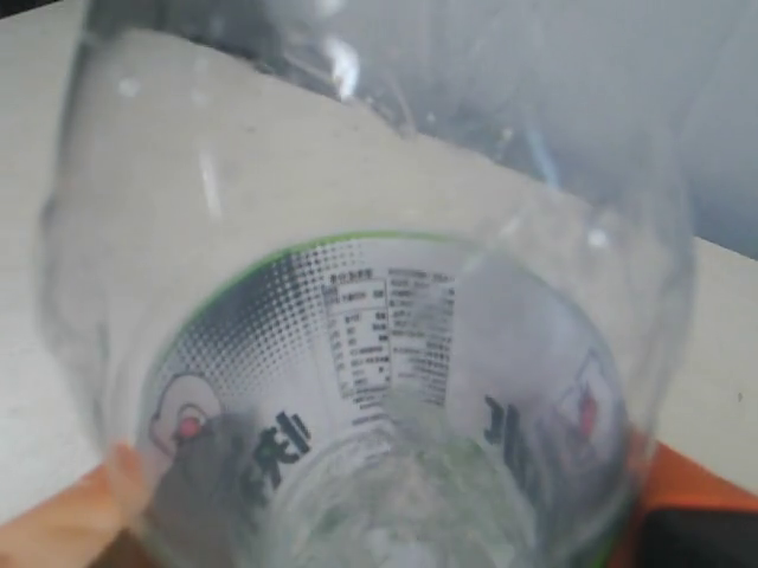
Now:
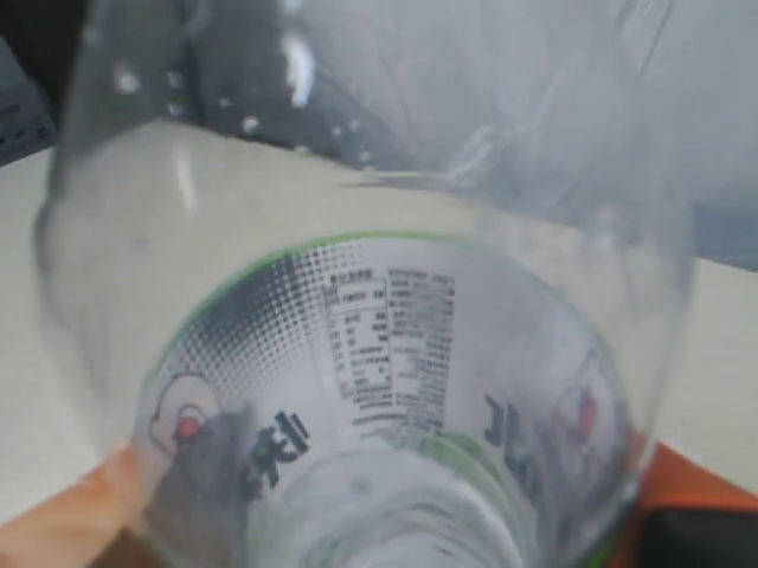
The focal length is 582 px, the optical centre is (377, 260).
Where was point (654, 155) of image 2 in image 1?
[547, 104]
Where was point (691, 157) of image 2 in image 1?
[573, 110]
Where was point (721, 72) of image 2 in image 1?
[604, 47]
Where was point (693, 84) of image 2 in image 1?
[583, 53]
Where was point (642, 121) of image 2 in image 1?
[542, 76]
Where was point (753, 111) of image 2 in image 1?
[621, 81]
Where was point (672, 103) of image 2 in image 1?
[565, 65]
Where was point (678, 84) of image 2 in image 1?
[572, 51]
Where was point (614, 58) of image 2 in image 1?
[528, 21]
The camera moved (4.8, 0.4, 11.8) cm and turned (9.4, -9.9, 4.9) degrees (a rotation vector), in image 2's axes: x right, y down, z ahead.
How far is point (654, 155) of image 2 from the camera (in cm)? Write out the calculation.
Same point in image 1: (547, 104)
Lens distortion: small
Corrected for the turn = (547, 104) rotated by (-9.4, 9.9, -4.9) degrees = (645, 178)
Disparity in y = 178 - 155 = 23 px
Pixels from centre = 178 - 260 = -82 px
Depth = (focal length * move down - pixels from centre * move ahead) / disparity = (582 * 0.4 - (-82) * 11.8) / 23 = (232.8 - (-967.6)) / 23 = 1200.4 / 23 = 52.2 cm
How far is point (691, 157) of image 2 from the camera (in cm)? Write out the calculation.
Same point in image 1: (573, 110)
Lens distortion: small
Corrected for the turn = (573, 110) rotated by (-9.4, 9.9, -4.9) degrees = (674, 180)
Disparity in y = 180 - 157 = 23 px
Pixels from centre = 180 - 260 = -80 px
Depth = (focal length * move down - pixels from centre * move ahead) / disparity = (582 * 0.4 - (-80) * 11.8) / 23 = (232.8 - (-944)) / 23 = 1176.8 / 23 = 51.2 cm
